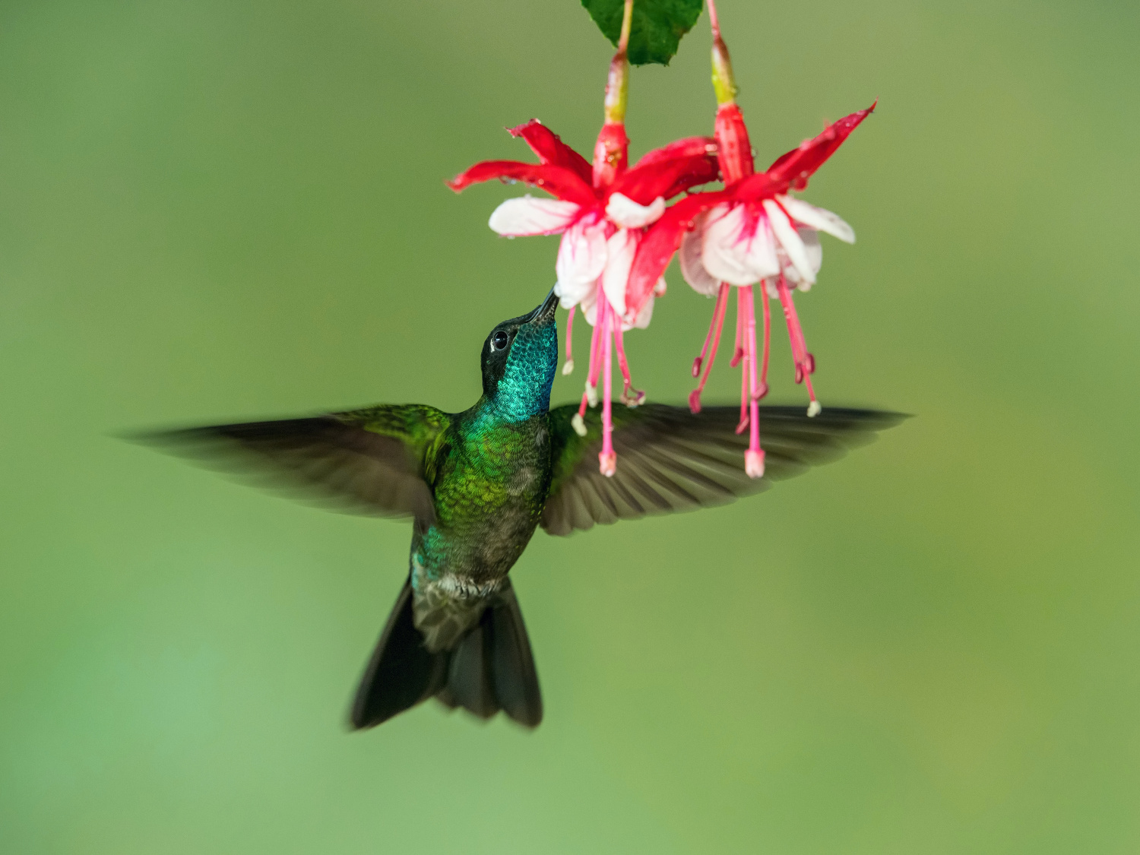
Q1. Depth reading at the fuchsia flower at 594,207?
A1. 344 millimetres

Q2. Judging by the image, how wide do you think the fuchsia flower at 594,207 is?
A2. 59 millimetres

